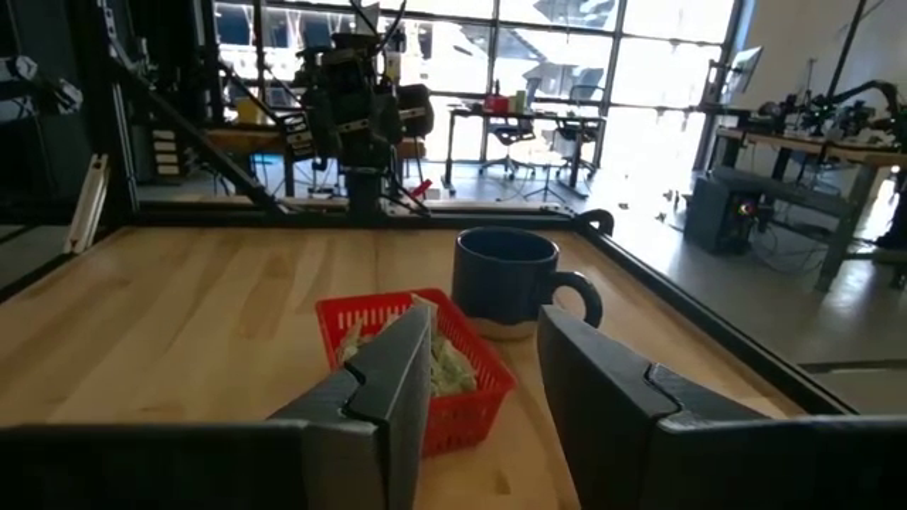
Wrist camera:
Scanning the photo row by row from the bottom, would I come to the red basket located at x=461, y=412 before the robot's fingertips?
yes
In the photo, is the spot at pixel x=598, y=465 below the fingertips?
yes
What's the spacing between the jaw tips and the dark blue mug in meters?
approx. 0.321 m
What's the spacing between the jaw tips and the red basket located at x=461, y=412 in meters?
approx. 0.206 m
